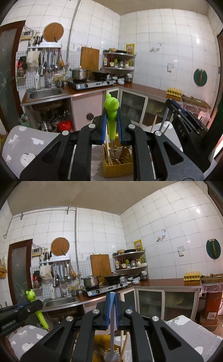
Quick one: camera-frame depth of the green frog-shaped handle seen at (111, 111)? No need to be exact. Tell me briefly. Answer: Close to 4 inches.
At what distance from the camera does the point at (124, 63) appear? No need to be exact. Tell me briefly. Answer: Estimated at 73 inches.
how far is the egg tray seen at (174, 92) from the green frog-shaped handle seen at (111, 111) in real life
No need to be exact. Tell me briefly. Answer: They're about 58 inches apart.
